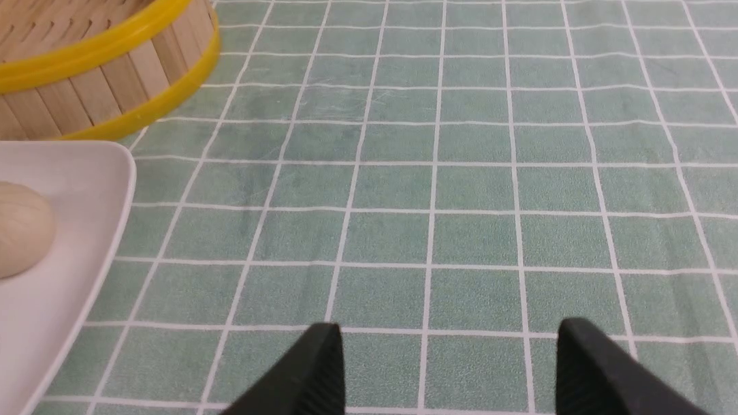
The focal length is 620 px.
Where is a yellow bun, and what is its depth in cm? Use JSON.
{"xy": [15, 225], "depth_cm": 30.1}
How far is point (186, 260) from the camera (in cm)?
32.7
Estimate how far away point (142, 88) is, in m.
0.39
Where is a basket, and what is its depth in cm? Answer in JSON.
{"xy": [97, 37], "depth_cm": 35.8}
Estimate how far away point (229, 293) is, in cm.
31.2
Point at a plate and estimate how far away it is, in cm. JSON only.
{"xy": [33, 305], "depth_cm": 30.3}
